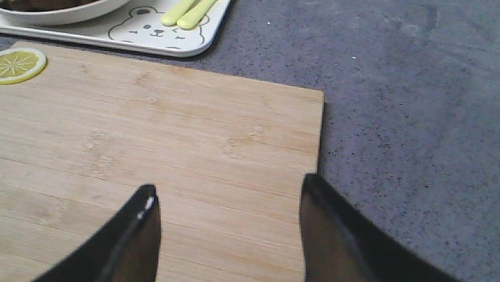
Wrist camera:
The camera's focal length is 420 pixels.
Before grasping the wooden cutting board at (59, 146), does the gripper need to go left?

Yes

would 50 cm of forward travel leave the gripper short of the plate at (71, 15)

No

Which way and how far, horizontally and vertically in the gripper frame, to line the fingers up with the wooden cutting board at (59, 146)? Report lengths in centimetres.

14 cm to the left, 8 cm down

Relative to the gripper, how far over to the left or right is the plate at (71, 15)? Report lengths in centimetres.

18 cm to the left

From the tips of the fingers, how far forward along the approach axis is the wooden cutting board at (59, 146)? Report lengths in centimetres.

About 20 cm

